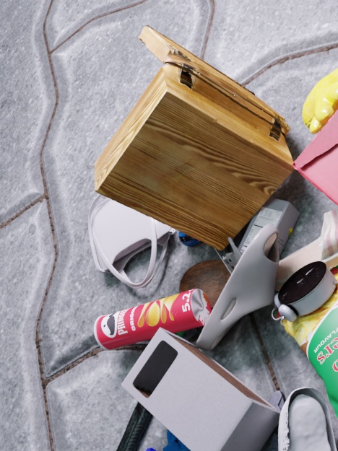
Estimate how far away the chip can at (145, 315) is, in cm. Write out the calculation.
Opposite edges: (94, 337), (207, 304)
Actual size parallel to the image plane: about 21.7 cm
Size in pixels = sqrt((207 - 94)^2 + (337 - 304)^2) = 118 px
Focal length: about 660 px
Distance = focal length * actual size / size in pixels = 660 * 21.7 / 118 = 121.4 cm
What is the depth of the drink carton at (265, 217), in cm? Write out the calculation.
Opposite edges: (240, 252), (298, 211)
Actual size parallel to the image plane: about 13.0 cm
Size in pixels = sqrt((298 - 240)^2 + (252 - 211)^2) = 71 px
Distance = focal length * actual size / size in pixels = 660 * 13.0 / 71 = 120.8 cm
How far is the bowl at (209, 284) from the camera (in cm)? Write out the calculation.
Opposite edges: (223, 262), (205, 298)
Actual size parallel to the image plane: about 7.6 cm
Size in pixels = sqrt((223 - 205)^2 + (298 - 262)^2) = 40 px
Distance = focal length * actual size / size in pixels = 660 * 7.6 / 40 = 125.4 cm
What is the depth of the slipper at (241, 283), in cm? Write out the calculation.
Opposite edges: (274, 225), (209, 349)
Actual size parallel to the image plane: about 23.8 cm
Size in pixels = sqrt((274 - 209)^2 + (349 - 225)^2) = 140 px
Distance = focal length * actual size / size in pixels = 660 * 23.8 / 140 = 112.2 cm
